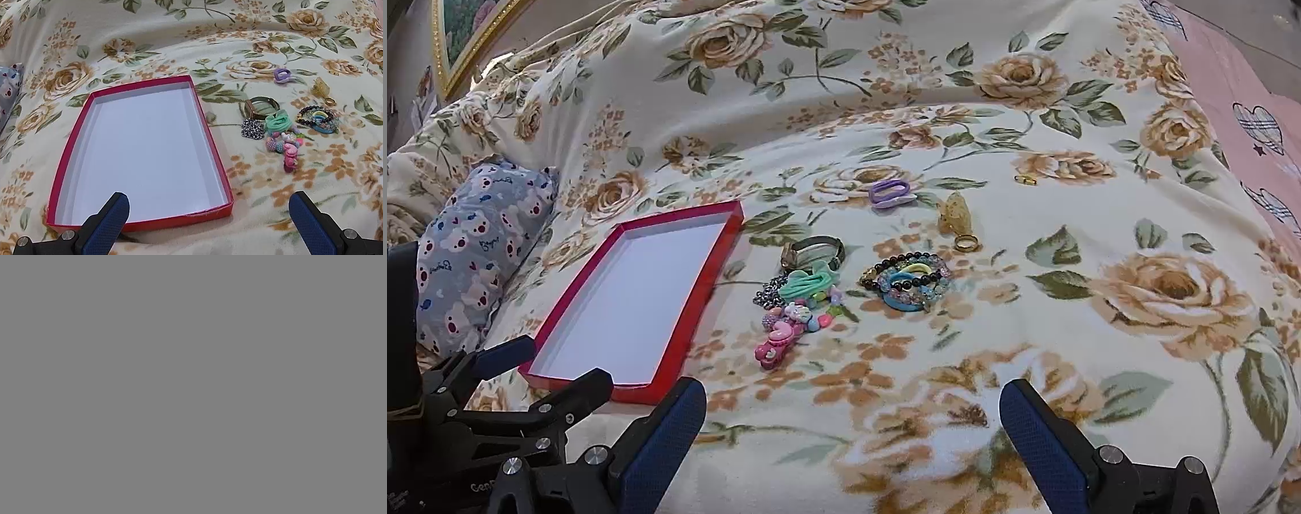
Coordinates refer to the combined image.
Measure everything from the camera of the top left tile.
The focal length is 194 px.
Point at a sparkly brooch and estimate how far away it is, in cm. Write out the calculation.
Pixel: (252, 129)
Edges: (241, 128), (264, 131)
Span in the image = √((264 - 241)² + (131 - 128)²) = 23 px
Physical span ≈ 3.6 cm
Distance = focal length × physical span / span in the image = 194 × 3.6 / 23 = 30.4 cm
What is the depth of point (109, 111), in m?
0.338
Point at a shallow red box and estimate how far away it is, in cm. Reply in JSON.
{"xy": [143, 149], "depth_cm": 26.7}
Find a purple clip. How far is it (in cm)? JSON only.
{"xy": [281, 75], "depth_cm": 37.1}
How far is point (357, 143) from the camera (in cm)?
23.5
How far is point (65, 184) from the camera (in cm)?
20.4
